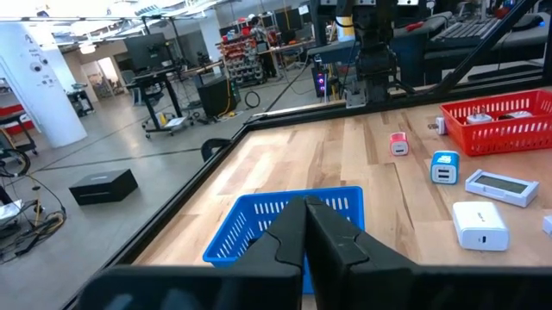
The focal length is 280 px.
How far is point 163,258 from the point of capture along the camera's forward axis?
375 mm

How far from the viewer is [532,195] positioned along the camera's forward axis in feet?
1.016

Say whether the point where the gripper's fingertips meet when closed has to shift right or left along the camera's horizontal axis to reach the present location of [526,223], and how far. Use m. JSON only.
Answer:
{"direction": "right", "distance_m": 0.247}

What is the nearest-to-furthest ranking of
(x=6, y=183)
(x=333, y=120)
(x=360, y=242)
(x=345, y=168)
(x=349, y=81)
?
(x=360, y=242) < (x=345, y=168) < (x=333, y=120) < (x=349, y=81) < (x=6, y=183)

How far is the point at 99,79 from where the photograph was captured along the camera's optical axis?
499.7 cm

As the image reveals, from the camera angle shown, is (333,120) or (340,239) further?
(333,120)

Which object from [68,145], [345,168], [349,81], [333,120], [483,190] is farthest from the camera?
[68,145]

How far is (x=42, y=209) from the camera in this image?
2.714 metres

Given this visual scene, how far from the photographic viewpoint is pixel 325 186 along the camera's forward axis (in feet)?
1.462

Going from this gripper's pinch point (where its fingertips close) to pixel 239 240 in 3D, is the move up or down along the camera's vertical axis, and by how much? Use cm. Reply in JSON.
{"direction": "down", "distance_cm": 7.8}

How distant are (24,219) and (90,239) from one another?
1.191m

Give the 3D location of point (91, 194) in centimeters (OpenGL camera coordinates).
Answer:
(-178.4, -35.1, -264.5)

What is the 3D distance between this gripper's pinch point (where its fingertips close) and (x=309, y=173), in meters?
0.391

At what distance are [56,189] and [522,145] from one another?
4122 mm

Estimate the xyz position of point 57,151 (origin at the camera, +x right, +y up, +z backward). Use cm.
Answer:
(-362.5, 9.2, -452.6)

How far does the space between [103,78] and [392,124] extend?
5733 mm

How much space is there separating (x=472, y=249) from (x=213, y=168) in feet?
1.571

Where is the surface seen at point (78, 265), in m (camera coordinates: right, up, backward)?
(-1.300, -0.705, -1.798)

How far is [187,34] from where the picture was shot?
15.725 feet

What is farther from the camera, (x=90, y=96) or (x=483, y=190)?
(x=90, y=96)

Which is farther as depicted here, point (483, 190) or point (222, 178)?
point (222, 178)

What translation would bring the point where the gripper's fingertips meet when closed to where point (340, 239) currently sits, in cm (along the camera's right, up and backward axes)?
(0.5, -0.1, 4.0)

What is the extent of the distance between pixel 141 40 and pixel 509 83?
12.631 feet

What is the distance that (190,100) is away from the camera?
4.802m

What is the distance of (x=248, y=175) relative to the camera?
548mm

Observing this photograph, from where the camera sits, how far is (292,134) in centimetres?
69.4

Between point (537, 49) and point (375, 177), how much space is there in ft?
2.399
